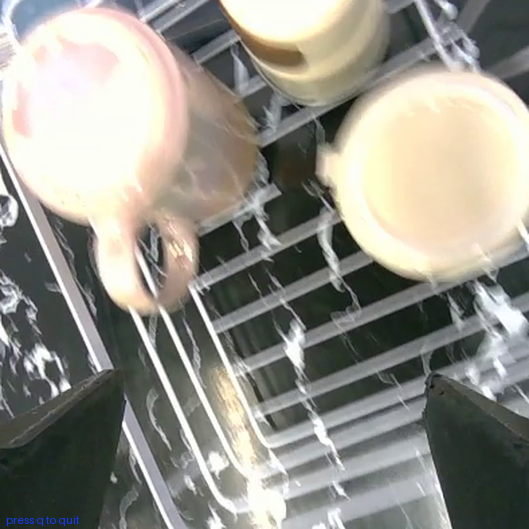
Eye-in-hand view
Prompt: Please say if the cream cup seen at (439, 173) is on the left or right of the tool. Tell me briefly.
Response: Looks like right.

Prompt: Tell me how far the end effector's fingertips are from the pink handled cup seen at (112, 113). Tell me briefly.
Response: Roughly 13.0 centimetres.

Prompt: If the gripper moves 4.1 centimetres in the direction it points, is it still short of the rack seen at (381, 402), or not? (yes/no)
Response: yes

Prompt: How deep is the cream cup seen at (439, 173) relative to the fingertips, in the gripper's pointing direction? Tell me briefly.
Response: 9.6 centimetres ahead.

